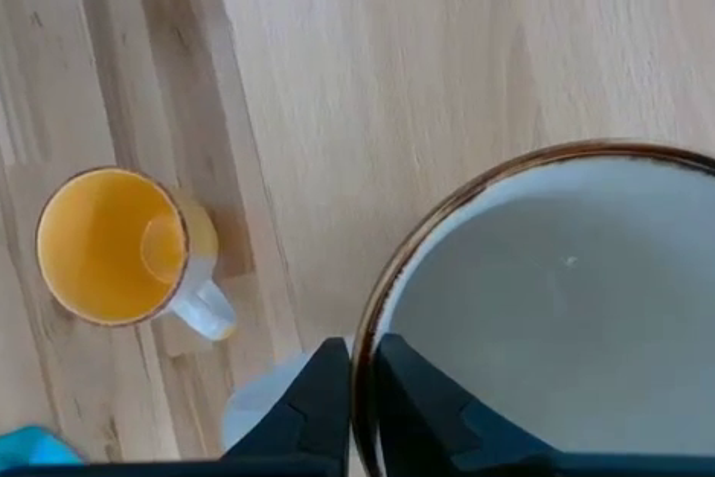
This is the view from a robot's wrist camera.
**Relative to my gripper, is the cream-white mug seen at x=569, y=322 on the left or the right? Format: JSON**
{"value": "right"}

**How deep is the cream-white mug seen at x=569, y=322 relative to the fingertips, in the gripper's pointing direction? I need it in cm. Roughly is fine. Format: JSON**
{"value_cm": 2}

